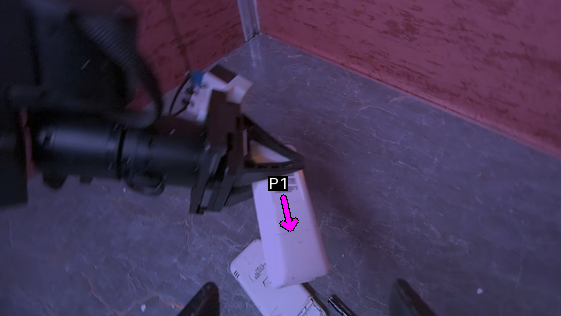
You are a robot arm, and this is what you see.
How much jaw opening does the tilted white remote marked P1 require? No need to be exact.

5 centimeters

